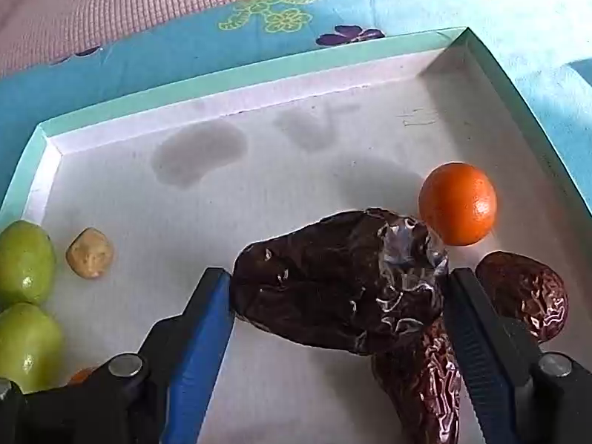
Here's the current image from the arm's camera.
If you cut out the dark wrinkled date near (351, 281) and the orange near (458, 198) and pasted them in a row reversing their left-to-right order, which would be leftmost, the orange near (458, 198) or the dark wrinkled date? Answer: The orange.
If you counted objects on each side of the photo's vertical midline, which side's count, left or right, would leave out the orange near (458, 198)? Answer: Left.
Would an on-camera flash light the orange near (458, 198) less strongly than the dark wrinkled date? Answer: Yes.
Suppose a lens blur is added that grows stronger with distance from the camera. Which of the dark wrinkled date or the orange near (458, 198) would be more blurred? Answer: The orange.
